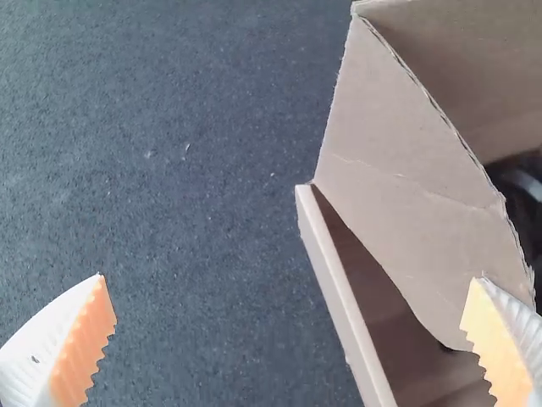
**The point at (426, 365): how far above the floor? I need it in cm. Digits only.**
9.2

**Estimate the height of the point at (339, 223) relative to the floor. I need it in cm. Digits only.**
9.0

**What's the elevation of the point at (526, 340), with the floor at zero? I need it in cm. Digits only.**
18.4

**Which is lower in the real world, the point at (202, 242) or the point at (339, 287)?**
point at (202, 242)

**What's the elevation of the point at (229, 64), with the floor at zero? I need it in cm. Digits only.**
0.0

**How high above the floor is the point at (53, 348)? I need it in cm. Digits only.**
18.4

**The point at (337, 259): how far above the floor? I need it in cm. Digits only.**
9.0

